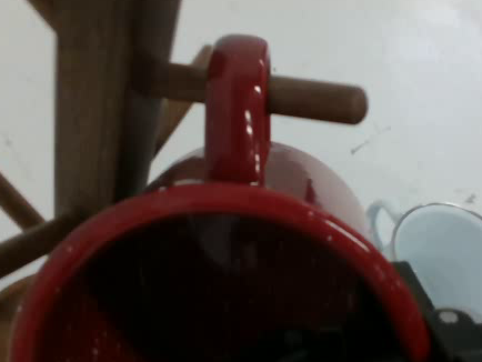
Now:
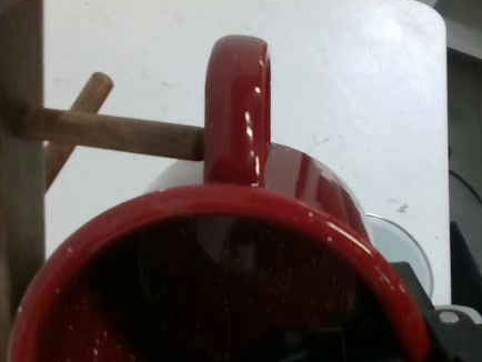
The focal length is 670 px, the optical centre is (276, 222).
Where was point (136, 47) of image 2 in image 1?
[191, 34]
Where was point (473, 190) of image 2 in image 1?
out of view
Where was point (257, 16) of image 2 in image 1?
[312, 2]
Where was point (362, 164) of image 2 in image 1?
[427, 154]
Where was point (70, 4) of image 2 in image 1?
out of view
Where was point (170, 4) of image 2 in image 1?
out of view
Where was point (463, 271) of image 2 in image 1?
out of view
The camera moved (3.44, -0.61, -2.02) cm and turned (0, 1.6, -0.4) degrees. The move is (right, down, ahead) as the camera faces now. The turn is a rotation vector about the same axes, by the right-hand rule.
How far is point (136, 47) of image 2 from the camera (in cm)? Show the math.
Match in image 1: (191, 34)
Lens distortion: small
Without the rotation = (191, 34) rotated by (0, -1.6, 0.4) degrees = (173, 33)
Parallax in x = 173 - 136 = 37 px
Pixels from centre = 173 - 276 = -103 px
Depth = (focal length · move right - pixels from centre · move ahead) / parallax = (670 · 3.44 - (-103) · (-2.02)) / 37 = (2304.8 - 208.06) / 37 = 2096.74 / 37 = 56.7 cm
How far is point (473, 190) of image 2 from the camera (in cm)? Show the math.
Match in image 1: out of view, so can't triangulate
Estimated depth ≈ 134.5 cm
